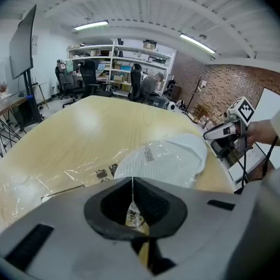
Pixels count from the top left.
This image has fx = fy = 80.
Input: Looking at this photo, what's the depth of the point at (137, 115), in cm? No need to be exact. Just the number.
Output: 33
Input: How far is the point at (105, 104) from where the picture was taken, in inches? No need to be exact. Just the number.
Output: 14
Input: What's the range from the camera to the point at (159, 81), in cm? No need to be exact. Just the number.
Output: 170
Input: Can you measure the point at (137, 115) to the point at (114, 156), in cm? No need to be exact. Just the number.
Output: 22
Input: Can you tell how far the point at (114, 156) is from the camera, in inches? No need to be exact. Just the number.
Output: 6
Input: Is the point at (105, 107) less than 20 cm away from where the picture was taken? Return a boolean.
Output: False
